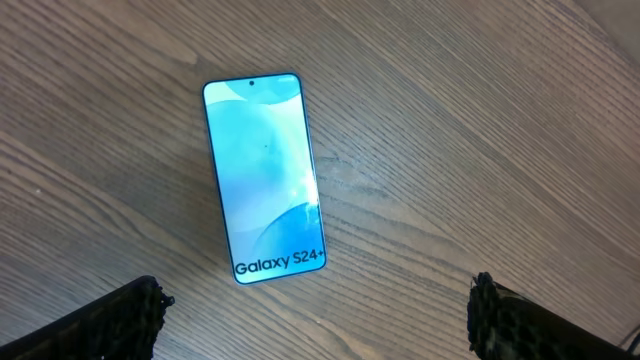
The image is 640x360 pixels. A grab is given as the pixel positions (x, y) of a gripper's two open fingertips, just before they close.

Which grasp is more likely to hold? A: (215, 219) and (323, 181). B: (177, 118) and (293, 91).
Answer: A

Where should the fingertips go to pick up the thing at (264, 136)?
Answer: [[208, 188], [322, 170]]

